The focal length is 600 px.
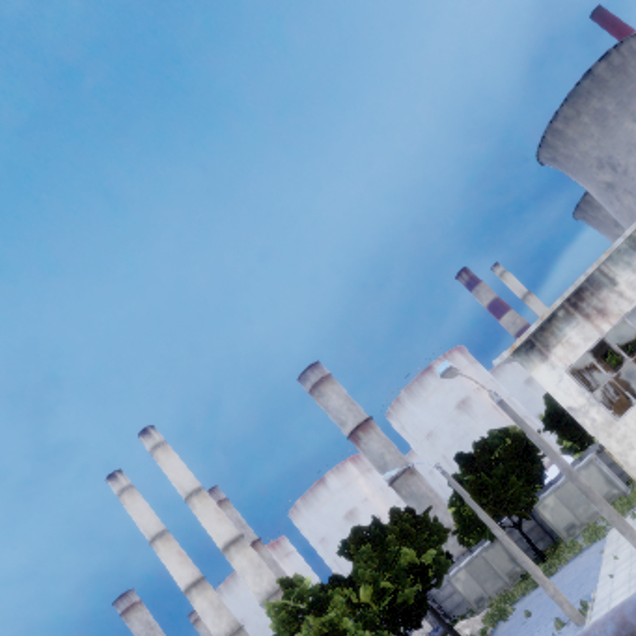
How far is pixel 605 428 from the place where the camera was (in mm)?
21176

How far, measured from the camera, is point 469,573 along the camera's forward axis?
42289mm

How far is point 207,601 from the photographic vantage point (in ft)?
183

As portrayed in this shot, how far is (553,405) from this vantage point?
45.4 metres

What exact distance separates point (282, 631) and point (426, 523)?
12453 mm

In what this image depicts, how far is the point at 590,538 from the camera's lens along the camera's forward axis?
3331 centimetres

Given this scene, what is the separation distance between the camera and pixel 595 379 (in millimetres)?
33331

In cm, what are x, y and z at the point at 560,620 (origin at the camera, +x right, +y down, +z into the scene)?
(1084, 1359, 2444)

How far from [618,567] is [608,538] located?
674cm

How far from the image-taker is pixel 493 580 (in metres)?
41.4

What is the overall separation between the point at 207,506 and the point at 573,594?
3733 centimetres

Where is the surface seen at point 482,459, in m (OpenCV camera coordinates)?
(12.27, 10.82, 42.67)

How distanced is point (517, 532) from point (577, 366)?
18769 mm

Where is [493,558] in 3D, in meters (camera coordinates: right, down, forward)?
(13.02, 18.03, 41.46)

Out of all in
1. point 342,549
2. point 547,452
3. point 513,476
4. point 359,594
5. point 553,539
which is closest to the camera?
point 547,452

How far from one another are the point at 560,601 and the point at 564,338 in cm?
1131

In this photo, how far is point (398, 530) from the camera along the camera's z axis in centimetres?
3612

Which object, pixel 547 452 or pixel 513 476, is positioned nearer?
pixel 547 452

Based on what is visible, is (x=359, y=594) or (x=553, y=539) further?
(x=553, y=539)

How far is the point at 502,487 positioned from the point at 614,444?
19.6m

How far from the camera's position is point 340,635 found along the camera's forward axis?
87.9ft

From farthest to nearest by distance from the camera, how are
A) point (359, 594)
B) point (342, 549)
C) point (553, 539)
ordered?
point (553, 539) → point (342, 549) → point (359, 594)

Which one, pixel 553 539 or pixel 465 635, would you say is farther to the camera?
pixel 553 539
